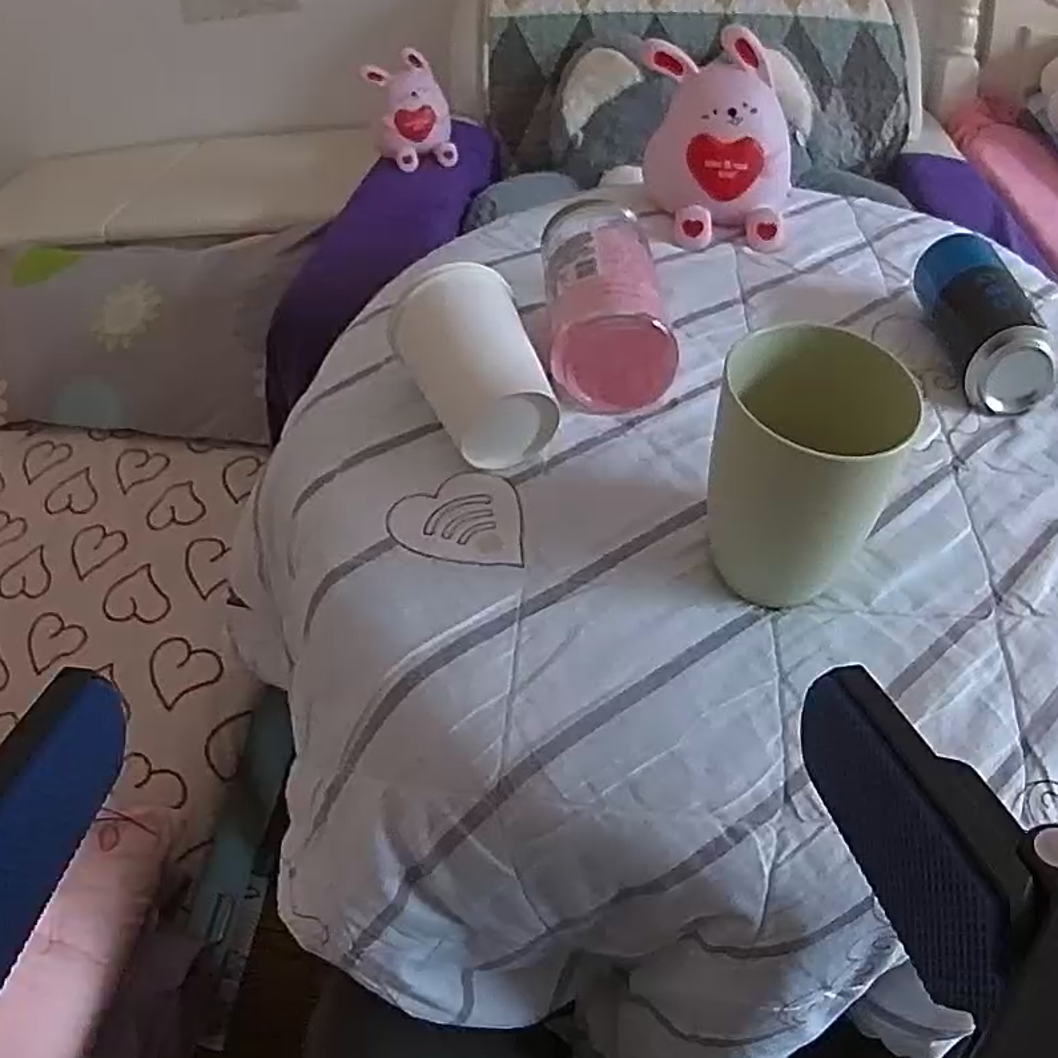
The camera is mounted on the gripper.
1. Zoomed in at the bottom of this image and scrolling up, which of the pale green cup @ x=819, y=411 or the pink bunny toy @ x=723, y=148 comes into view first?
the pale green cup
2. Which direction should the pink bunny toy be nudged, right or left, to bring it sideways toward the white paper cup @ x=457, y=328 in the picture?
left
3. If you stood in front of the camera looking at it, would the pink bunny toy be on your left?
yes
4. To keep the pale green cup @ x=819, y=411 from colliding with the white paper cup @ x=457, y=328, which sideways direction in the image should it not be moved, left or right?
left
5. From the viewpoint of someone looking back toward the camera, is the pink bottle @ x=611, y=346 left of the pale green cup @ x=819, y=411?
no
